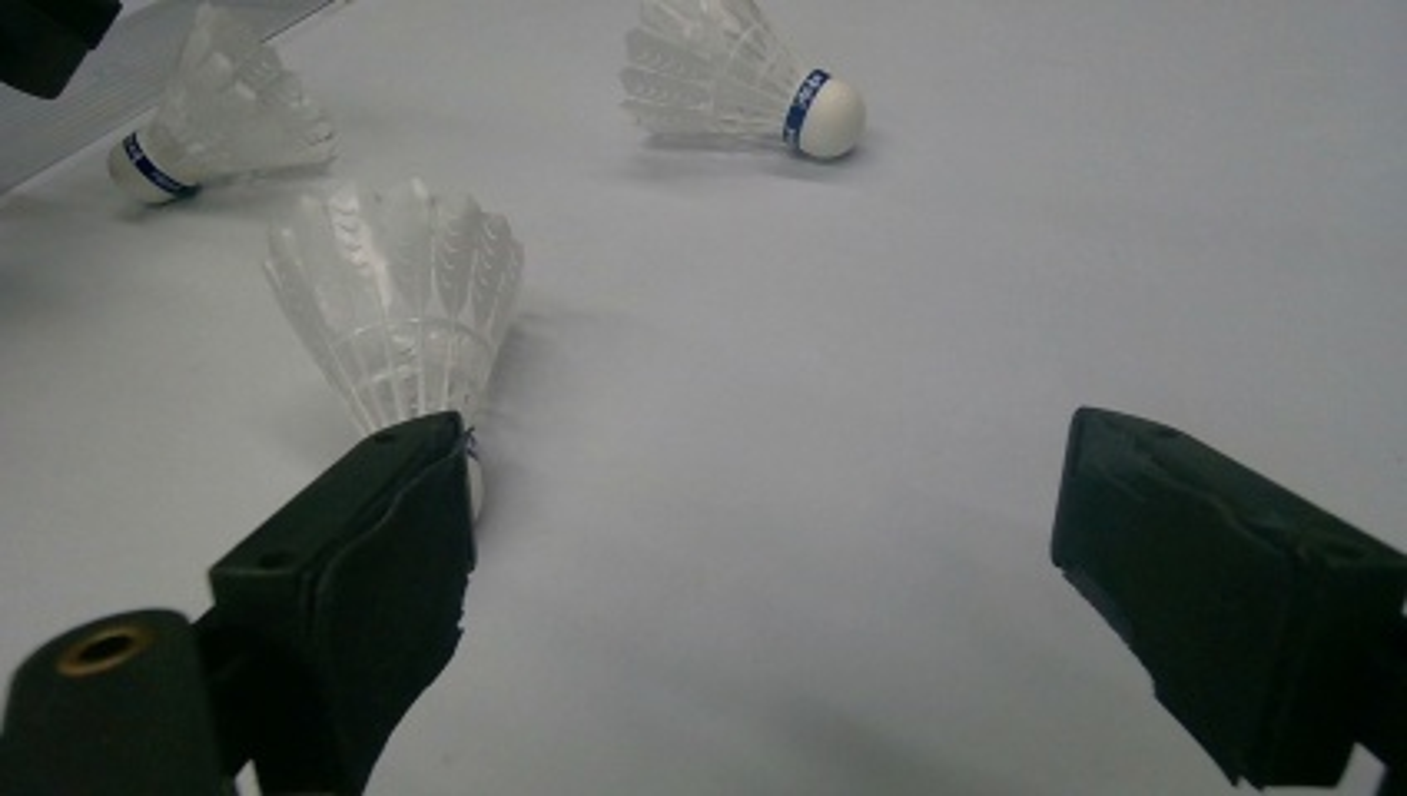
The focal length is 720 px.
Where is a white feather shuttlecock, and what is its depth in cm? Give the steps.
Pixel: (715, 81)
Opposite edges: (628, 56), (854, 90)
Size in the image = √((854 − 628)² + (90 − 56)²) = 229 px
Physical size ≈ 7.6 cm
Distance from the camera = focal length × physical size / size in the image = 720 × 7.6 / 229 = 23.9 cm
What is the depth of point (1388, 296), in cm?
18.2
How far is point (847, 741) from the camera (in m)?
0.13
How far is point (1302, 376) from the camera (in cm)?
16.9
